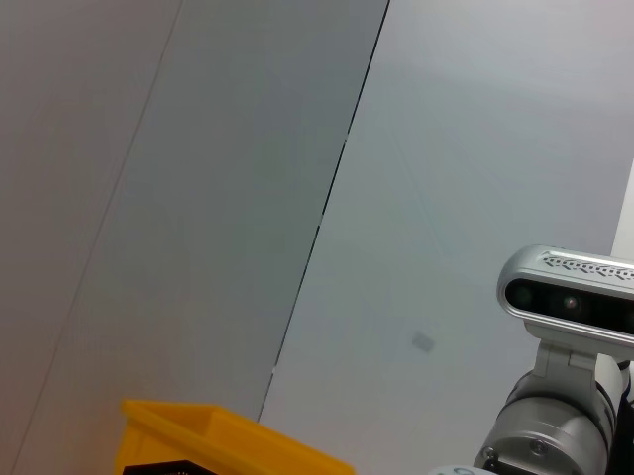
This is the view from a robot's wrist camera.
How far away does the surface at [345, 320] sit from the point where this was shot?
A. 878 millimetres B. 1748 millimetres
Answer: A
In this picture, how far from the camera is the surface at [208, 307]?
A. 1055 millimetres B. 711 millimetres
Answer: B
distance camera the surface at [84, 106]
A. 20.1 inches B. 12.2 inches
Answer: A
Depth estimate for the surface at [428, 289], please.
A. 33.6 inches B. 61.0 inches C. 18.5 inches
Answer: A
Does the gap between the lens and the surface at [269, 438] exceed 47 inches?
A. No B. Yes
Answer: A
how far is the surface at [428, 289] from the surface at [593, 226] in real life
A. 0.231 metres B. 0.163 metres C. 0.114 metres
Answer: A
